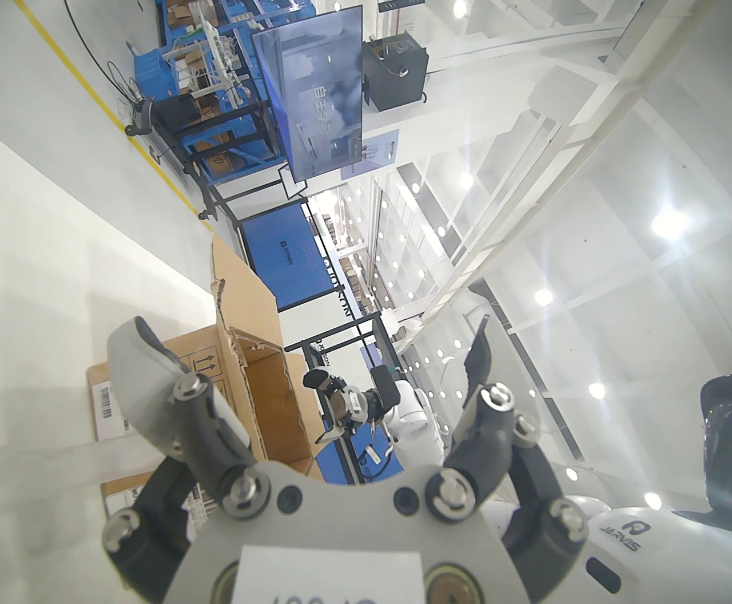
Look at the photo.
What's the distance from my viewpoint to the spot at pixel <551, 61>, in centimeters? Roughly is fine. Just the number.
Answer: 327
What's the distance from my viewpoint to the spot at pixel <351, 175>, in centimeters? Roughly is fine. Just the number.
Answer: 371
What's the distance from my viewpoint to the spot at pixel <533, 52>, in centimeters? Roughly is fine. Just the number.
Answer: 331
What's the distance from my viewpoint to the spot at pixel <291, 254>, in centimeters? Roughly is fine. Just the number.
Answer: 376
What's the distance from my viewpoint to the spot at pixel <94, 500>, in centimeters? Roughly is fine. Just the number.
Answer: 24
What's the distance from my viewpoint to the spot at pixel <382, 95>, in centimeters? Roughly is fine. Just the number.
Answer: 311
